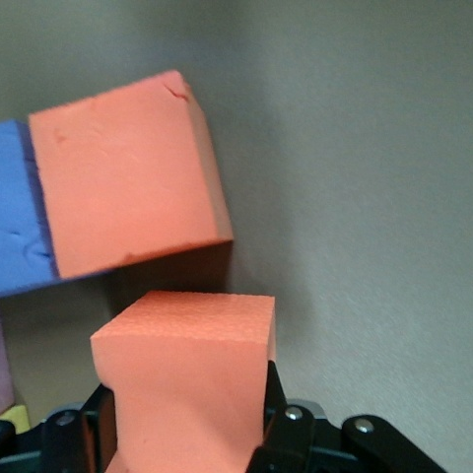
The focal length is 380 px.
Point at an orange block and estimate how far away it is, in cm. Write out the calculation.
Location: (182, 357)
Edge pixels: (102, 382), (265, 382)
Size in the image = 265 - 102 = 163 px
Actual size ≈ 5.3 cm
Distance from the camera = focal length × actual size / size in the image = 380 × 5.3 / 163 = 12.4 cm
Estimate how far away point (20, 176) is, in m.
0.14
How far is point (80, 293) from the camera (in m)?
0.20
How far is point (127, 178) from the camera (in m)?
0.13
